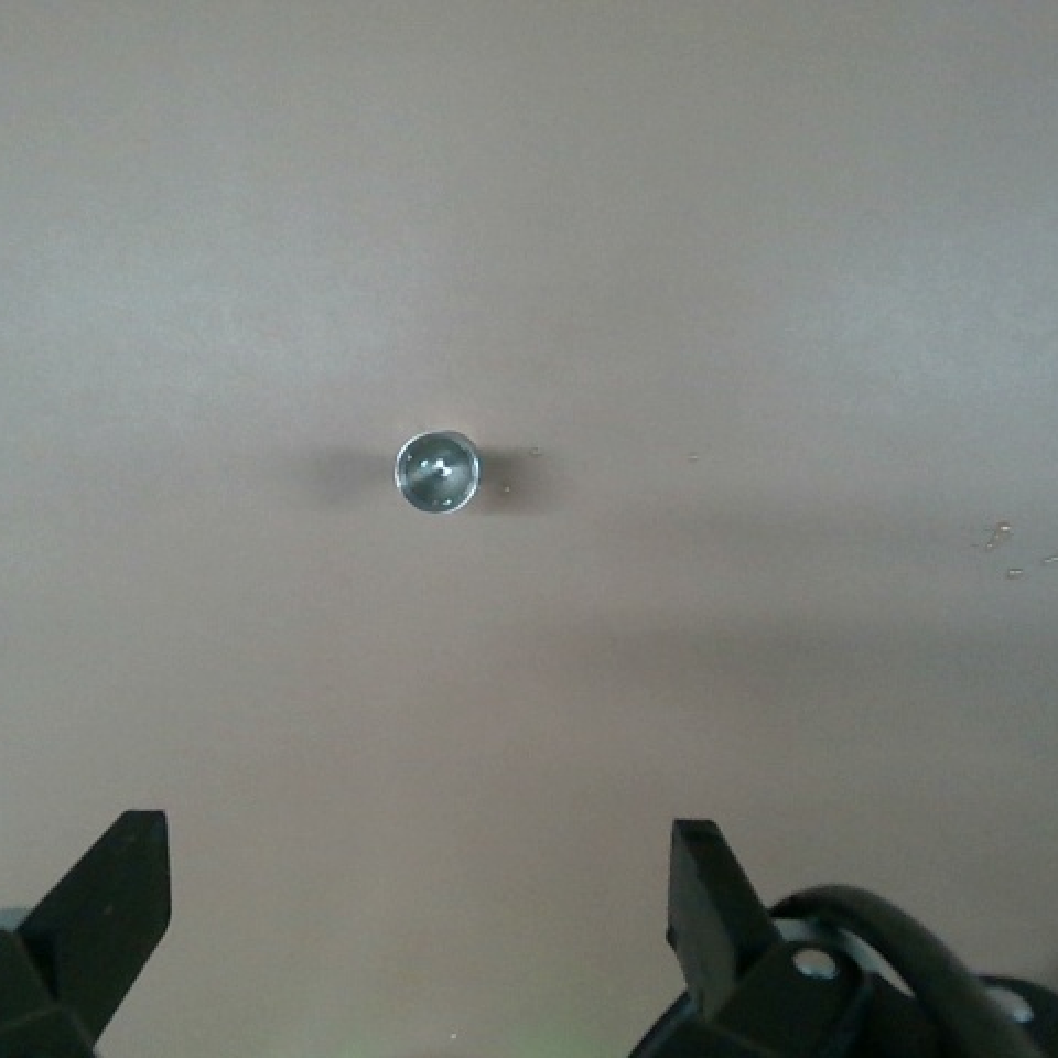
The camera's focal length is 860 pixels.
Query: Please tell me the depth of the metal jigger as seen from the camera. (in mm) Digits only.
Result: 512
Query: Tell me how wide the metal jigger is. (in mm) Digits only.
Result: 52
